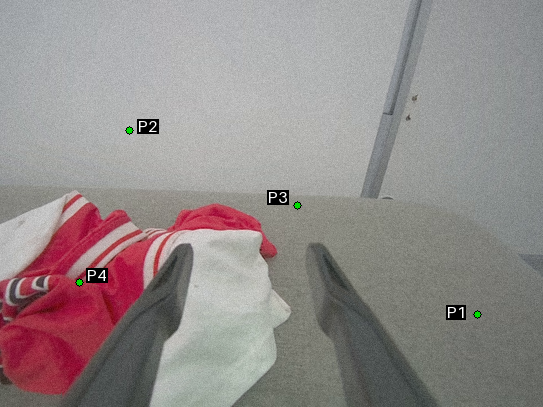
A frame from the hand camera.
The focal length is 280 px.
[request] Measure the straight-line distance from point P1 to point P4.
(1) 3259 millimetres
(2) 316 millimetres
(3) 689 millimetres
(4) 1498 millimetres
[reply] (2) 316 millimetres
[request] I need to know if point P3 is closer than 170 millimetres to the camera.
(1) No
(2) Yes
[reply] (1) No
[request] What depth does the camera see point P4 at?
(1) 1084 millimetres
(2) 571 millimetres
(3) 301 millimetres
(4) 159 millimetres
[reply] (4) 159 millimetres
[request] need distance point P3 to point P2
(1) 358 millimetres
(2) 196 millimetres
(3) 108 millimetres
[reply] (1) 358 millimetres
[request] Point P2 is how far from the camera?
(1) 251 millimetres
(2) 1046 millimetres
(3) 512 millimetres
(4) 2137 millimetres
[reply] (3) 512 millimetres
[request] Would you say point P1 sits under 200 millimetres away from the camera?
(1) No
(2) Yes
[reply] (1) No
